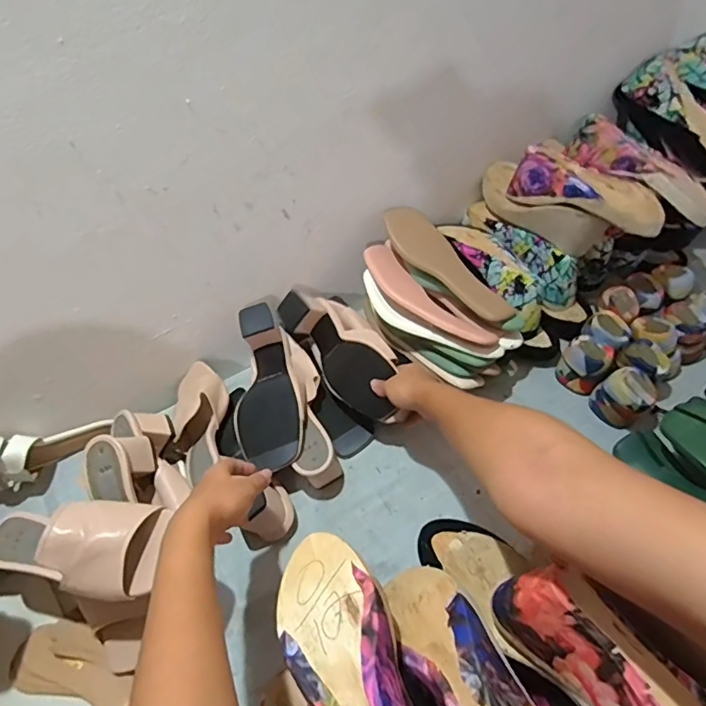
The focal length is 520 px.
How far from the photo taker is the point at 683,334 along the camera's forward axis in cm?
72.8

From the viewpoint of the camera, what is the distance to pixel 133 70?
0.517 meters

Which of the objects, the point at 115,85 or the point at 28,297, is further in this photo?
the point at 28,297

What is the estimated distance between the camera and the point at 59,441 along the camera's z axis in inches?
28.90

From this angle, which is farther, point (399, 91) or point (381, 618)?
point (399, 91)

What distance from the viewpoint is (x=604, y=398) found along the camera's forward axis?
0.700m

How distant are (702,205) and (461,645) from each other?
0.678 meters

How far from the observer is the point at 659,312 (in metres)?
0.754

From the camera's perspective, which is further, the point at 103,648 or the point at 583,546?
the point at 103,648

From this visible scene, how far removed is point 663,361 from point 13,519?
2.681 ft

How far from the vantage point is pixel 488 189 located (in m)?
0.859

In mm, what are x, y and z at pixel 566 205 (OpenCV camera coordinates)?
(298, -207, 726)

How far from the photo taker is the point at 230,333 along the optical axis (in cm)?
78.7

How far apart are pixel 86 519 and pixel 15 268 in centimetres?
28.3

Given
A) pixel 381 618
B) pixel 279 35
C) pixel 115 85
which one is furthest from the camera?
pixel 279 35

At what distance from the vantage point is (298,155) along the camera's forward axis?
66.9 centimetres

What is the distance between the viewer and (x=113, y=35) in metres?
0.492

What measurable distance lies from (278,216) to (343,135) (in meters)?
0.136

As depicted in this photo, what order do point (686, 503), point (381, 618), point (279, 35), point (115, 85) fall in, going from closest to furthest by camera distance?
point (686, 503), point (381, 618), point (115, 85), point (279, 35)

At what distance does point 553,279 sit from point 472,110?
0.928ft

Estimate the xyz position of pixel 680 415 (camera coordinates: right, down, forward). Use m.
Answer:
(0.377, 0.072, 0.599)

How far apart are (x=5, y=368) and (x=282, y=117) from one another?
17.88 inches

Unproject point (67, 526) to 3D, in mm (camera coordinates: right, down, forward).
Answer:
(-279, 170, 508)
